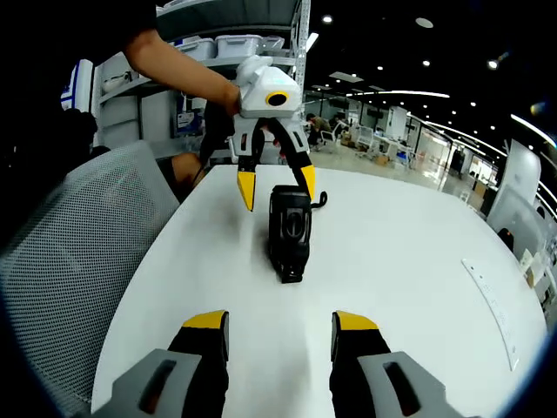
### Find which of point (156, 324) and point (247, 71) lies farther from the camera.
Point (247, 71).

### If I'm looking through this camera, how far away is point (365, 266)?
227 mm.

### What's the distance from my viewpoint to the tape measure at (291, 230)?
192 mm.

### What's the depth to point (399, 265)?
227 mm.

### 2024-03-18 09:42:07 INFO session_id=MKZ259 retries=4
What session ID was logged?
The logged session ID is MKZ259.

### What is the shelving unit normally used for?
It is normally used for storing things.

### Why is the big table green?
The table isn't green; it's white.

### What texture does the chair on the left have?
A fine mesh

